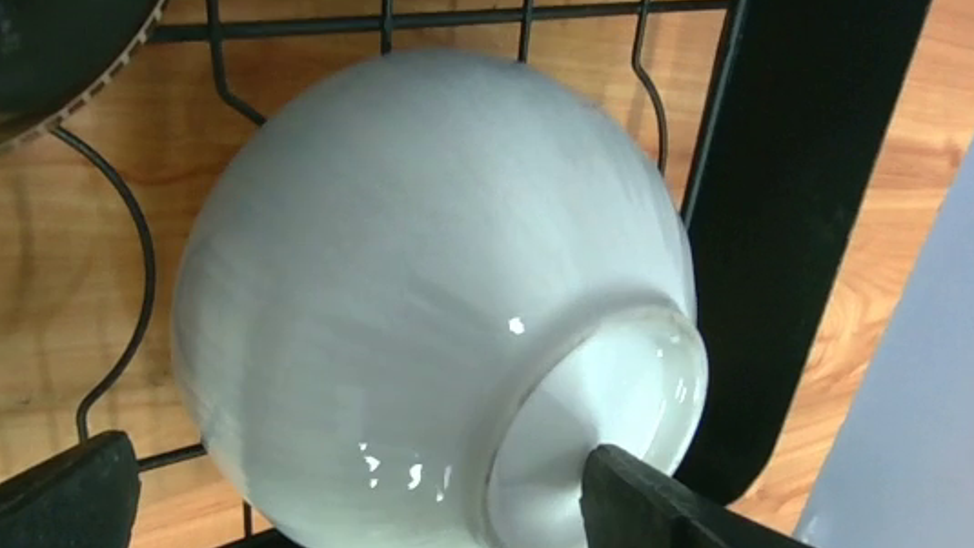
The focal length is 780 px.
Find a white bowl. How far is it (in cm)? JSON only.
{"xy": [434, 299], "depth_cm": 12.6}
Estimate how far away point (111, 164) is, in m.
0.167
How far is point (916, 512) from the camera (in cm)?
44.4
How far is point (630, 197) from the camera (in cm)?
14.4
